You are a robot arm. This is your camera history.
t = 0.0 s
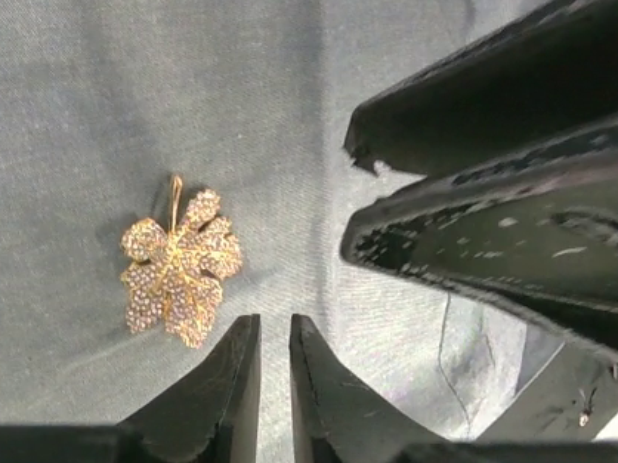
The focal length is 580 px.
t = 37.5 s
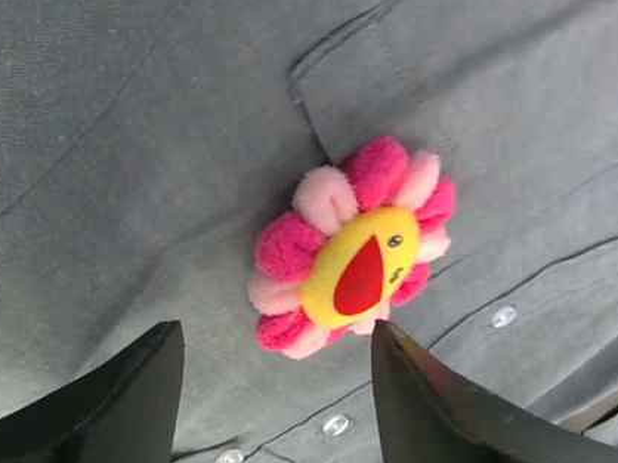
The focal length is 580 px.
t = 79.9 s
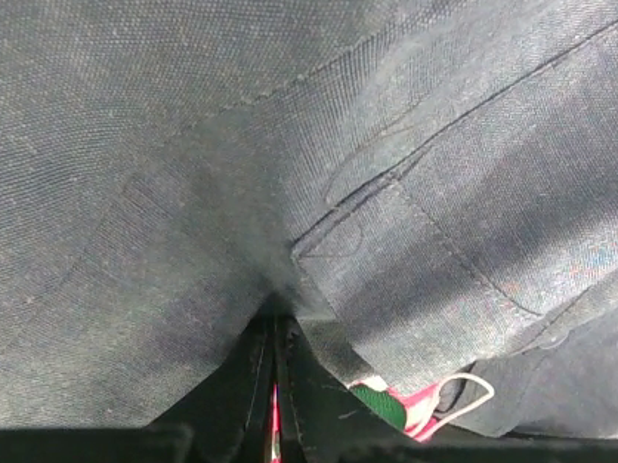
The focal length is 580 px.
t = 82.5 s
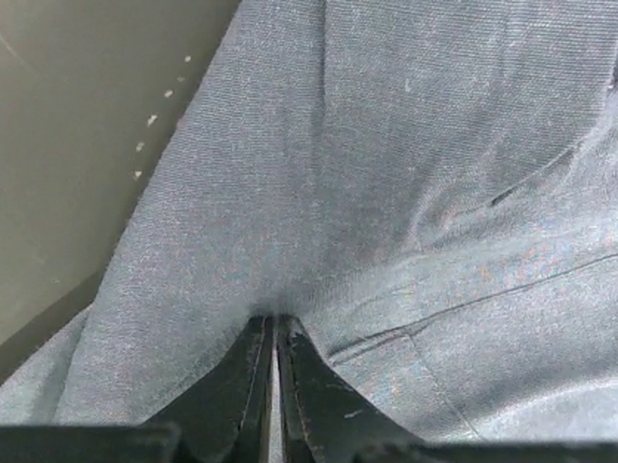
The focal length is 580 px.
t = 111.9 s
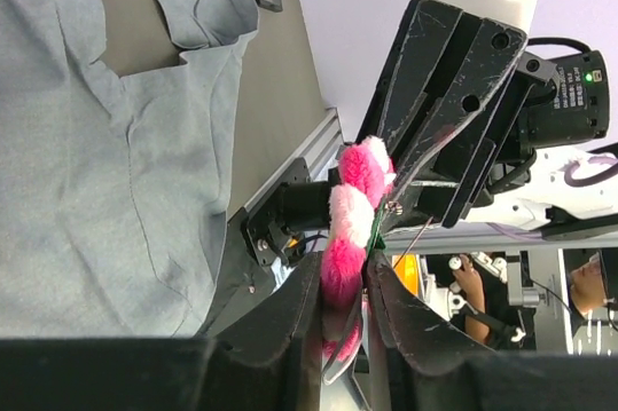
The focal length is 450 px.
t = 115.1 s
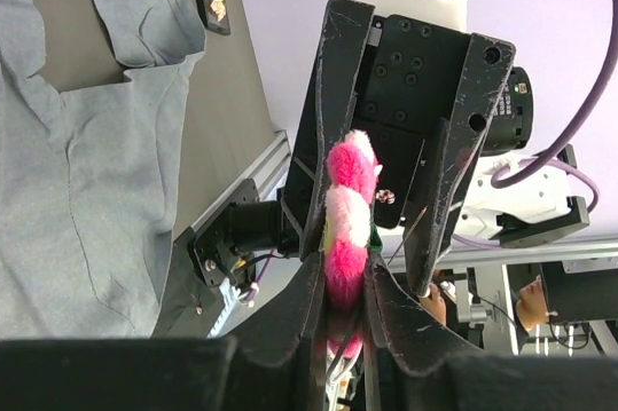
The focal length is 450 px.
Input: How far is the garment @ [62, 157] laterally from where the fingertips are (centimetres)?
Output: left by 20.6
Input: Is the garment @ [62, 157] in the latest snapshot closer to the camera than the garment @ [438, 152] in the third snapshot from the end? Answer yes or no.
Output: No
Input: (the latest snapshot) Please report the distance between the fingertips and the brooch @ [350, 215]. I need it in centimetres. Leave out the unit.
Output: 3.2
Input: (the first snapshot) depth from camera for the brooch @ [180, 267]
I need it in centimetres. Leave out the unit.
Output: 15.1
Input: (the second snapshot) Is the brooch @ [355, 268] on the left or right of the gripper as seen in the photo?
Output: right
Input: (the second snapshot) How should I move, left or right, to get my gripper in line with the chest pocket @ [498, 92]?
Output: right
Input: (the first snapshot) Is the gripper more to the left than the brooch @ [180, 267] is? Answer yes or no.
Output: No
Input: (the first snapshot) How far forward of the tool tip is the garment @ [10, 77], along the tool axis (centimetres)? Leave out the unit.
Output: 2.2
